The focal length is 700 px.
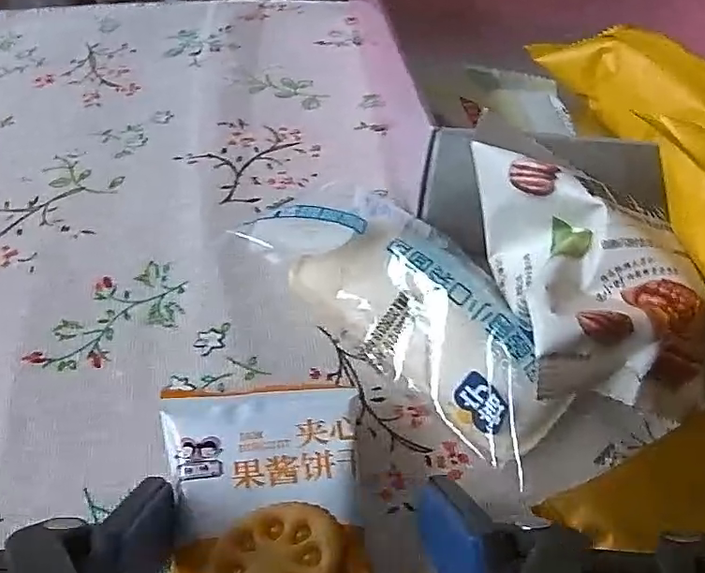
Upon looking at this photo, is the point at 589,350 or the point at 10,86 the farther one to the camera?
the point at 10,86

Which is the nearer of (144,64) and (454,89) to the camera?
(454,89)

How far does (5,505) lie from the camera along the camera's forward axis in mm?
152

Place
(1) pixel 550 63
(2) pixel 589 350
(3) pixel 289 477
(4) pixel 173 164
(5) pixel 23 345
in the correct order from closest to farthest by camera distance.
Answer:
(3) pixel 289 477 < (2) pixel 589 350 < (5) pixel 23 345 < (4) pixel 173 164 < (1) pixel 550 63

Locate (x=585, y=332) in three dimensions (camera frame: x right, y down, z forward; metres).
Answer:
(0.054, 0.010, 0.156)

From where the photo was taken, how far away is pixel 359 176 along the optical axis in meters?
0.254

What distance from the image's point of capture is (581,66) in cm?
27.9

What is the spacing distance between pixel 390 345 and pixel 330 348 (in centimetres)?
1.8

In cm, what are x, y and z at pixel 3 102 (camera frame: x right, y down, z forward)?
(-15.5, -8.5, 27.8)

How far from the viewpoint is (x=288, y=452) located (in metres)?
0.137

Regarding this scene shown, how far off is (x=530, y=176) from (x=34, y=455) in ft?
0.490

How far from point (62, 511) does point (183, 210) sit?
0.377ft

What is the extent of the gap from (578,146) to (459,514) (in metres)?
0.124

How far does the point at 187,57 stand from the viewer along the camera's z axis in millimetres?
310

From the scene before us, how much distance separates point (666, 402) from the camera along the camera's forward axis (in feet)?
0.563

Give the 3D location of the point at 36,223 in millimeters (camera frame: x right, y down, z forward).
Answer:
(-109, -23, 225)

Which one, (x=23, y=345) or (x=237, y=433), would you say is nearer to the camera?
(x=237, y=433)

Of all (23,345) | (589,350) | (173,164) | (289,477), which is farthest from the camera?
(173,164)

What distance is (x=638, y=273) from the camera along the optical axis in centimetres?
16.6

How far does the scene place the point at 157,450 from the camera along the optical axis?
0.168 m

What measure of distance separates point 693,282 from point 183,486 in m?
0.132

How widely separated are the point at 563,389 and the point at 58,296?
0.486ft

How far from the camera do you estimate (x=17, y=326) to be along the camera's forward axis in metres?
0.192
